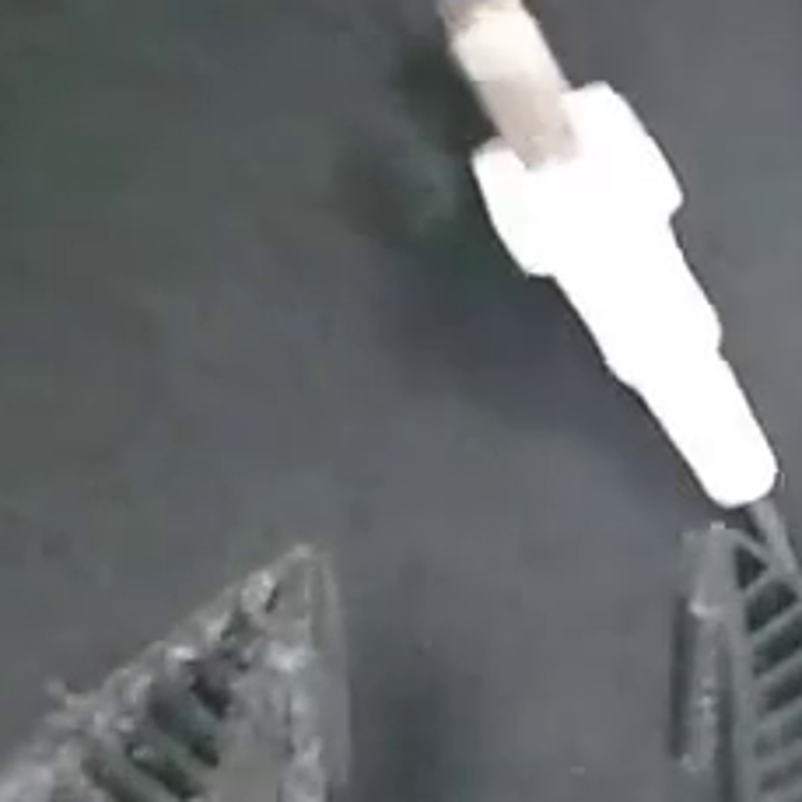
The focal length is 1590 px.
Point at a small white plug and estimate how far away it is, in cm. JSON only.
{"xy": [607, 246], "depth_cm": 14.2}
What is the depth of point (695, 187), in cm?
15.1
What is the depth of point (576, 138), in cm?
14.0
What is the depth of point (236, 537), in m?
0.148
